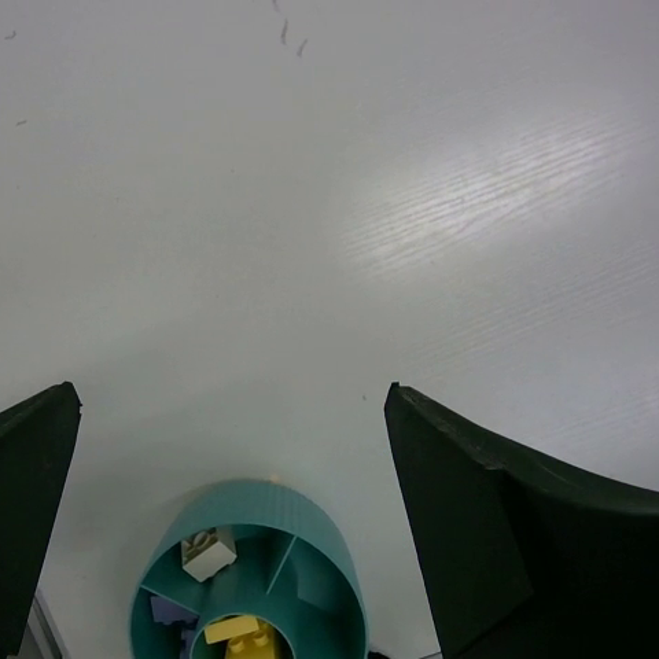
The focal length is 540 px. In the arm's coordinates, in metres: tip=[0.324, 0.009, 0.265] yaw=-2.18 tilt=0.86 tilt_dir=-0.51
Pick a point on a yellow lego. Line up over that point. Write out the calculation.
Yellow lego: at (238, 625)
Going straight down, the gripper lands at: (280, 347)
Error right in the picture ~ -0.018 m
Error up in the picture ~ -0.152 m
Picture right, in the arm's axes = (cos(yaw), sin(yaw)) = (cos(-2.18), sin(-2.18)) = (-0.572, -0.820)
Picture up, in the arm's axes = (-sin(yaw), cos(yaw)) = (0.820, -0.572)
Move = error right * picture right + error up * picture up = -0.018 * (-0.572, -0.820) + (-0.152) * (0.820, -0.572) = (-0.114, 0.102) m
New position = tip + move = (0.324, 0.009) + (-0.114, 0.102) = (0.210, 0.111) m
Length of the move = sqrt((-0.114)**2 + 0.102**2) = 0.153 m
Lined up before moving (within 0.02 m)? 0.153 >= 0.02, so no
